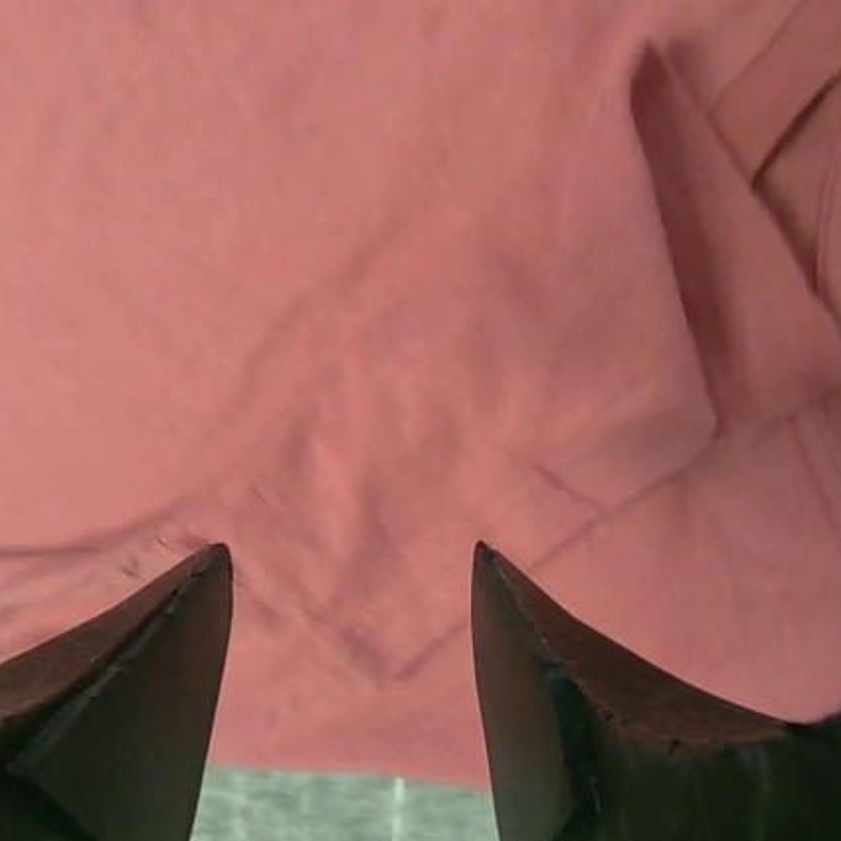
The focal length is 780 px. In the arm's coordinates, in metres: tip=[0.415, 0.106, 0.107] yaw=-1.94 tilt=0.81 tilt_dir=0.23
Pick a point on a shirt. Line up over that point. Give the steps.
Shirt: at (222, 258)
Where the gripper would land: (523, 472)
Error right in the image ≈ -0.107 m
Error up in the image ≈ 0.061 m
Image right, in the arm's axes = (cos(yaw), sin(yaw)) = (cos(-1.94), sin(-1.94)) = (-0.361, -0.933)
Image up, in the arm's axes = (-sin(yaw), cos(yaw)) = (0.933, -0.361)
Move = error right × image right + error up × image up = -0.107 × (-0.361, -0.933) + 0.061 × (0.933, -0.361) = (0.096, 0.078) m
New position = tip + move = (0.415, 0.106) + (0.096, 0.078) = (0.511, 0.184) m
Distance to move = √(0.096² + 0.078²) = 0.124 m
Lined up before moving (within 0.02 m)? 0.124 ≥ 0.02, so no
